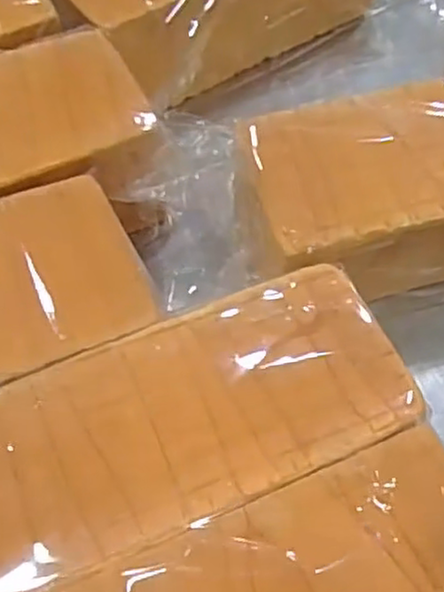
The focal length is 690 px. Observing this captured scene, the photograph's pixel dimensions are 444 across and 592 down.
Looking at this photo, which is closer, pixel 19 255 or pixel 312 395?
pixel 312 395

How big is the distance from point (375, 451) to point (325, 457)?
0.03 m

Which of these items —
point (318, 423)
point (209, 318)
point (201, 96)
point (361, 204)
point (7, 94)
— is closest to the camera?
point (318, 423)

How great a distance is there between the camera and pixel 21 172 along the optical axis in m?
0.55

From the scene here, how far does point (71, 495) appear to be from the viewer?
42.6 cm

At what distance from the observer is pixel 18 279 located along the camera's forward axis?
494mm

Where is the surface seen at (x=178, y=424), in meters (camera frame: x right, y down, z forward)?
(-0.028, 0.084, 0.447)

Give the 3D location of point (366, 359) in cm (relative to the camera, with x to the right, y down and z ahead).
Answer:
(9.9, 4.4, 46.5)

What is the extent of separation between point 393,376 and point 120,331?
190mm

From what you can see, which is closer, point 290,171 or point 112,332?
point 112,332

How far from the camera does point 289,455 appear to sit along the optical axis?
1.411ft

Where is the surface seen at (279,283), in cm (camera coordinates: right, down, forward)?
(4.2, -0.9, 49.5)

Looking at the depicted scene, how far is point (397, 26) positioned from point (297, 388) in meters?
0.55

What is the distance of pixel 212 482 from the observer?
42.2 centimetres

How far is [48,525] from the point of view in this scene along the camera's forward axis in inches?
16.37

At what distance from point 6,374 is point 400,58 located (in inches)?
23.10

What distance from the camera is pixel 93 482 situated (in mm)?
430

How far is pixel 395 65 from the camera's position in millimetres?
797

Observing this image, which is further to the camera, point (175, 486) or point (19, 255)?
point (19, 255)

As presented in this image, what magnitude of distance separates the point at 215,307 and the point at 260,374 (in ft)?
0.20

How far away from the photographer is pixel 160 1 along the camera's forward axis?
2.086 ft

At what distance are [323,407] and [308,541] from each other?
0.09 meters

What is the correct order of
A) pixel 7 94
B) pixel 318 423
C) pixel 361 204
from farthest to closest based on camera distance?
1. pixel 7 94
2. pixel 361 204
3. pixel 318 423
